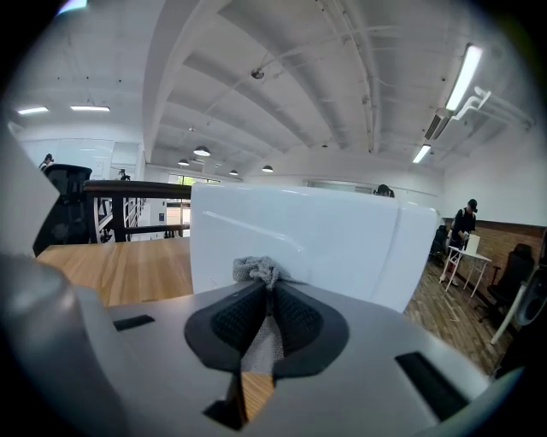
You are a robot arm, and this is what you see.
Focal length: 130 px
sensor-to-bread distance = No bread visible
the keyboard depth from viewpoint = Keyboard not visible
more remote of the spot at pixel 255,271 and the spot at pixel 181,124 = The spot at pixel 181,124
